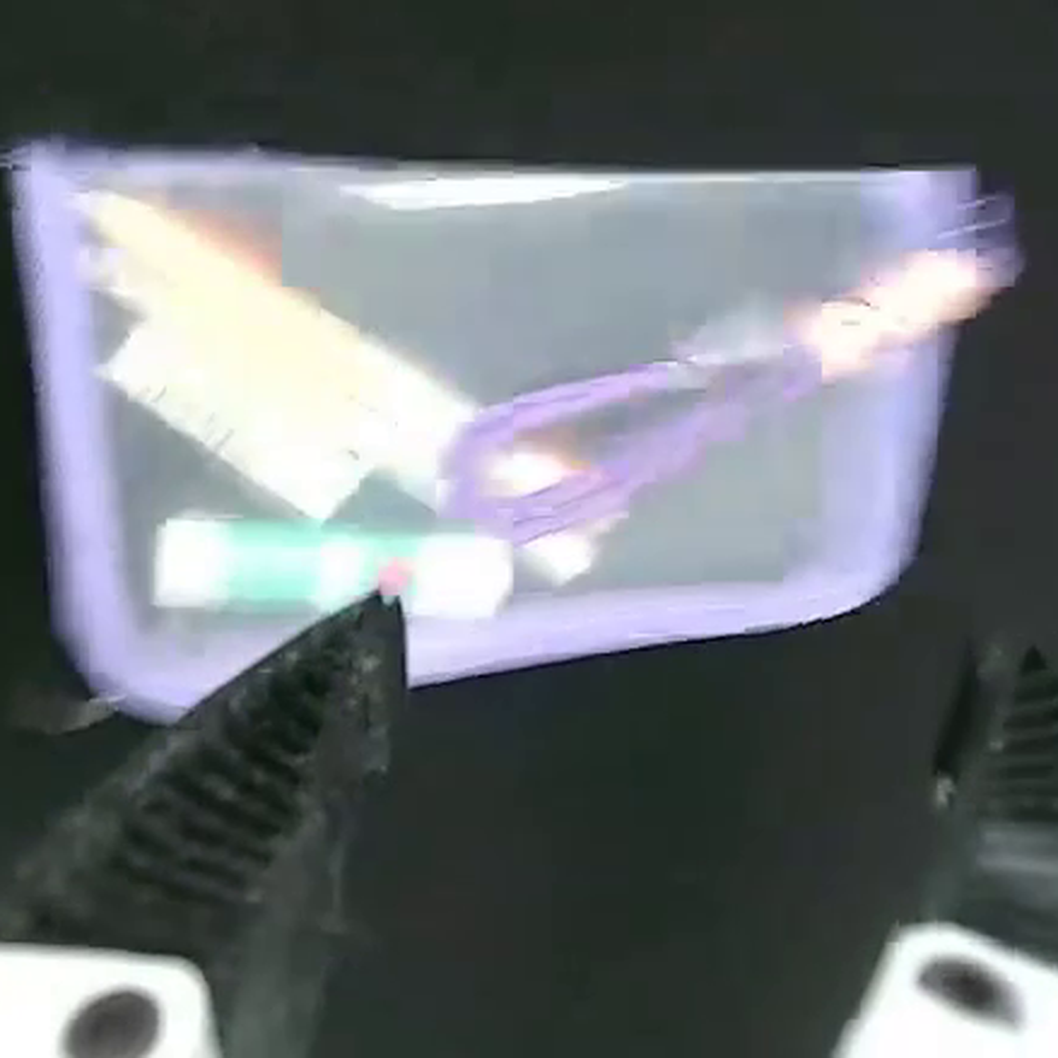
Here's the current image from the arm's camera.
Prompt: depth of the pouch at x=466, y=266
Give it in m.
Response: That's 0.279 metres.

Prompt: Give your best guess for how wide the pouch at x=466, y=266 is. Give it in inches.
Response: Around 5.3 inches, I'd say.

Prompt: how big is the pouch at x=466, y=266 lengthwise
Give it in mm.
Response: Estimated 249 millimetres.

